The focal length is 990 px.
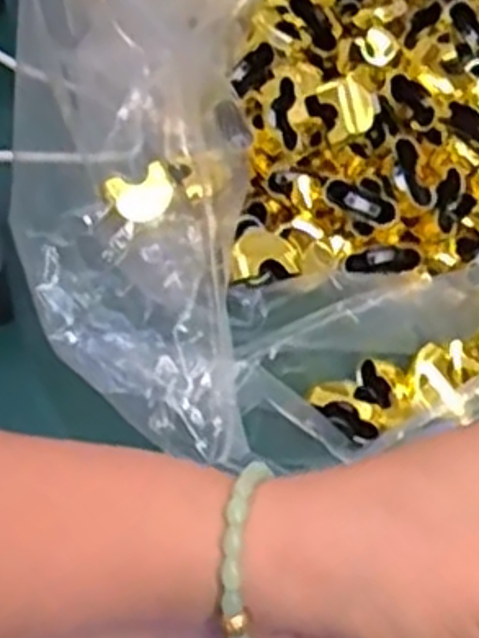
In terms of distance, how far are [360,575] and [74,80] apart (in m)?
0.217

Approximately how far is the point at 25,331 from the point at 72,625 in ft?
0.501

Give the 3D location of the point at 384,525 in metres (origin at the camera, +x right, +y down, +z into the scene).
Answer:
(0.036, 0.051, 0.245)

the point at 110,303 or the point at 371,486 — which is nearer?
the point at 371,486

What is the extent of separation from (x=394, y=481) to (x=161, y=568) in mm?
64

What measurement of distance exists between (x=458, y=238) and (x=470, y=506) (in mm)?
180

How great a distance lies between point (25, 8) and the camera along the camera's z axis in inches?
13.10

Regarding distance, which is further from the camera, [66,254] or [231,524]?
[66,254]

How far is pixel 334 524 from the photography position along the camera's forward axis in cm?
24.8

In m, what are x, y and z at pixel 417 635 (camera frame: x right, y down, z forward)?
(0.043, 0.077, 0.239)

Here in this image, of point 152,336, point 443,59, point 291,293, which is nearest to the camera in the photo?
point 152,336

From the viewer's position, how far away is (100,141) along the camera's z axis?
1.287ft

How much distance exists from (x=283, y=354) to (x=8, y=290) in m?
0.107

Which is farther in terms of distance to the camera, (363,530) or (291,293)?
(291,293)

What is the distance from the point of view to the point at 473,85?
42.2cm

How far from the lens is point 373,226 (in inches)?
15.57

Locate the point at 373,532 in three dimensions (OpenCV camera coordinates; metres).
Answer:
(0.033, 0.053, 0.245)

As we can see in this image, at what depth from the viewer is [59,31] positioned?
34.9 cm

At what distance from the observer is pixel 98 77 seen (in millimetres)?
376

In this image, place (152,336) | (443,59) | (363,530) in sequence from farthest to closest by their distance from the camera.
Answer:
(443,59) → (152,336) → (363,530)

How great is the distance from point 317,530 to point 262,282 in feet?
0.457

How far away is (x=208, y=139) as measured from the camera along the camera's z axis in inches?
16.61

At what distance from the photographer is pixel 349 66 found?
42.0 centimetres
